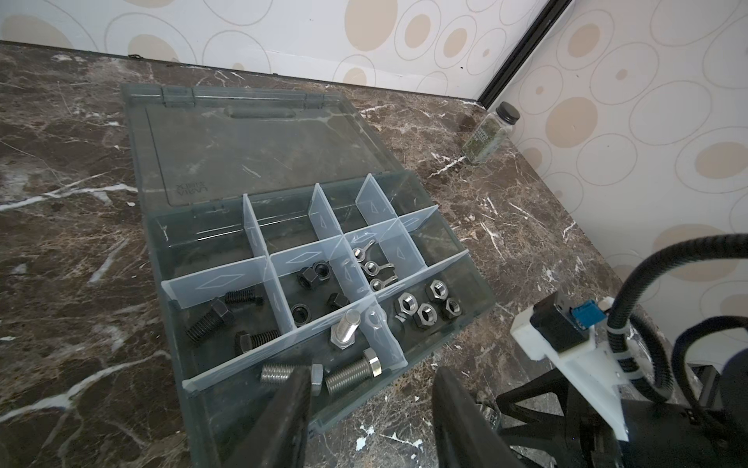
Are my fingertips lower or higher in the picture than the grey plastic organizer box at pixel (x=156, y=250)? In the picture, the fingertips appear lower than the grey plastic organizer box at pixel (x=156, y=250).
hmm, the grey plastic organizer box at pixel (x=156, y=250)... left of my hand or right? I'm going with left.
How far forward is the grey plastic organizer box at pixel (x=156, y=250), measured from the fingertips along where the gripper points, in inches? Something like 4.6 inches.
